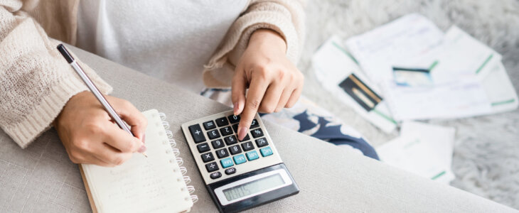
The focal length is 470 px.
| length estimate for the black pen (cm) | 14 |
